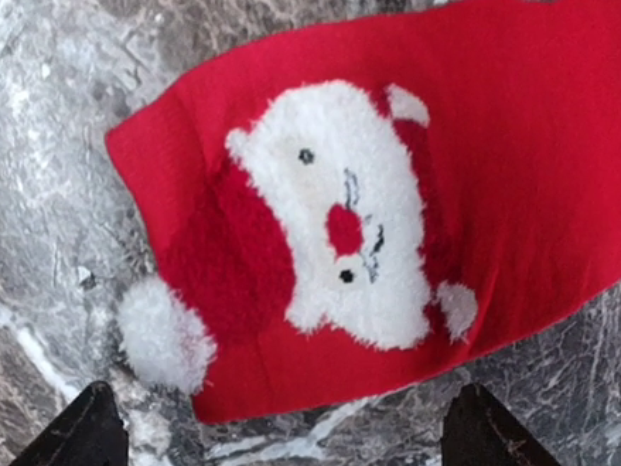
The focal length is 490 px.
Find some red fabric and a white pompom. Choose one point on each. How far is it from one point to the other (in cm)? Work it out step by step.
Red fabric: pixel (584, 143), depth ≈ 10.4 cm
White pompom: pixel (170, 349), depth ≈ 9.4 cm
Offset in the image plane ≈ 10.9 cm
Depth offset = 10.4 - 9.4 = 1.0 cm
Total distance = sqrt(offset in the image plane^2 + depth offset^2) = sqrt(10.9^2 + 1.0^2) = 10.9 cm
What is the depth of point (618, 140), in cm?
10.5
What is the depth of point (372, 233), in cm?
10.8
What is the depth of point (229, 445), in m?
0.123
